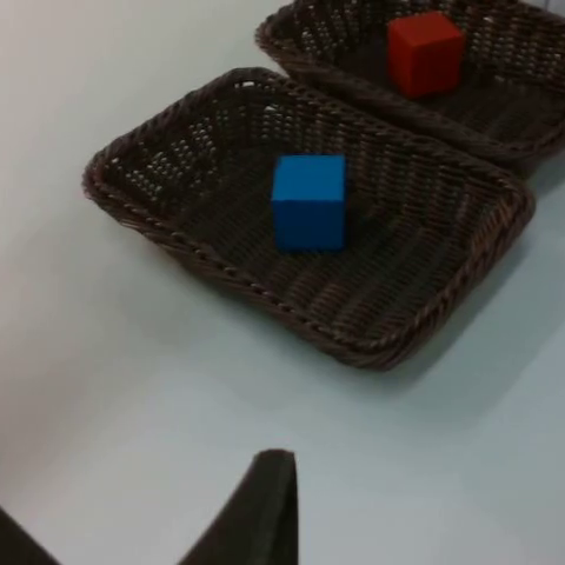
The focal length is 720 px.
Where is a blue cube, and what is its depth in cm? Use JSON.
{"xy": [310, 181], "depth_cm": 50.8}
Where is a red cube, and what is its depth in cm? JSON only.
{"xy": [425, 41], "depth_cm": 60.5}
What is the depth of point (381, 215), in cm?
55.6
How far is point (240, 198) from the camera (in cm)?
57.7
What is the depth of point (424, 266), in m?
0.518
